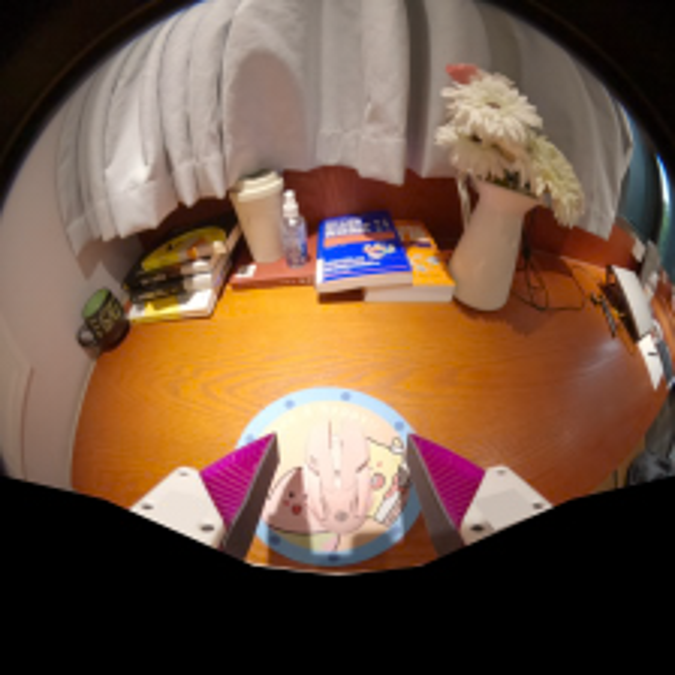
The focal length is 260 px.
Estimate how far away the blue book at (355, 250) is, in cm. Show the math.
Real size ≈ 14.1 cm
Opposite edges: (317, 254), (401, 247)
Size in the image = √((401 − 317)² + (254 − 247)²) = 84 px
Distance from the camera = focal length × real size ÷ size in the image = 260 × 14.1 ÷ 84 = 43.6 cm
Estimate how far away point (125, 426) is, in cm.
28.4
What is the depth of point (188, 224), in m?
0.47
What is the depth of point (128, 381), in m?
0.34
